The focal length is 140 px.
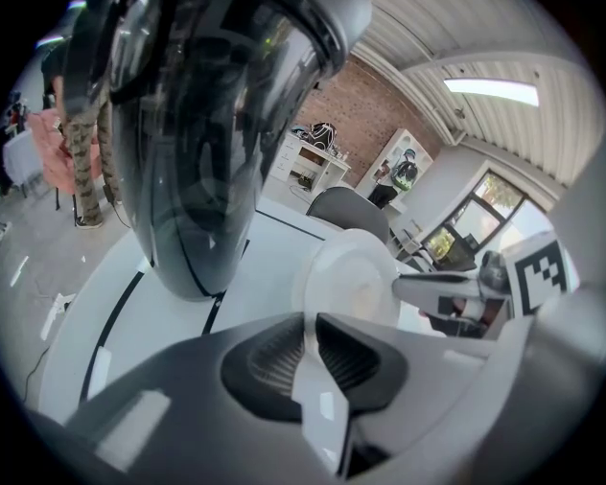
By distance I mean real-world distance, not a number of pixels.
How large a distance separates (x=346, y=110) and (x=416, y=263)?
2.611 meters

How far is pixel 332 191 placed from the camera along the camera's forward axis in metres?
0.615

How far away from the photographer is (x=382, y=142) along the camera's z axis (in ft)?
7.273

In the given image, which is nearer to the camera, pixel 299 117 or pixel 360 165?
pixel 299 117

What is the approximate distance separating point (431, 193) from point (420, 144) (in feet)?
3.474

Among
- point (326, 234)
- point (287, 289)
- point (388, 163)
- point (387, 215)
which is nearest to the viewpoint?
point (287, 289)

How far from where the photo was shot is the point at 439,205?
2.071 metres

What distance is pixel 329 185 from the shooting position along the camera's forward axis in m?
2.576

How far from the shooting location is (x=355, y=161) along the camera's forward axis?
2.523 metres

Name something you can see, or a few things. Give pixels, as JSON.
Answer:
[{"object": "black jug", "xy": [204, 140]}]

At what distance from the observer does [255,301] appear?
12.7 cm

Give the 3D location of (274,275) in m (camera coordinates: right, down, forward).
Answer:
(-0.031, 0.036, 0.155)

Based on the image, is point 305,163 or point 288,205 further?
point 305,163

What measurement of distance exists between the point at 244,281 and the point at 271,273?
31 millimetres

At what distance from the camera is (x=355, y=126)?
6.773ft

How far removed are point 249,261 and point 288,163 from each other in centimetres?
234.1

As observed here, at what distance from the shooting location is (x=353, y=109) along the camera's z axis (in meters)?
1.872

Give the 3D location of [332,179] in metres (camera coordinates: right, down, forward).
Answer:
(0.537, -1.166, 2.513)
